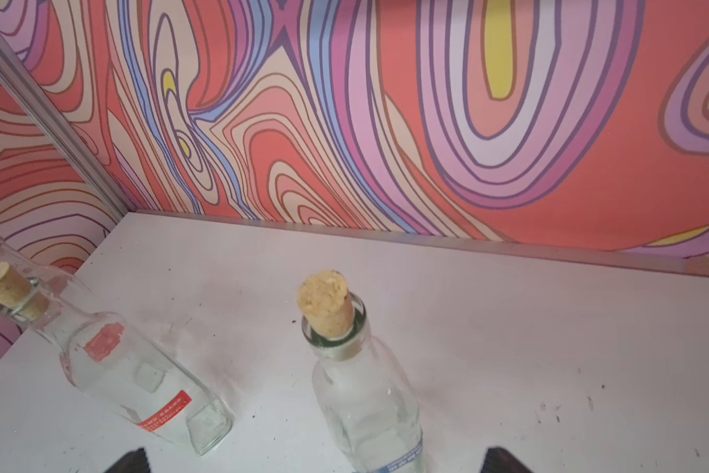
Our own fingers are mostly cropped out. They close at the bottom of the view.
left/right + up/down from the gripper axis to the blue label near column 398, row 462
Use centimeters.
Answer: 5.6 cm to the right and 13.4 cm down
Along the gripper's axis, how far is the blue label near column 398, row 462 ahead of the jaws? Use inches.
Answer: about 3.9 in
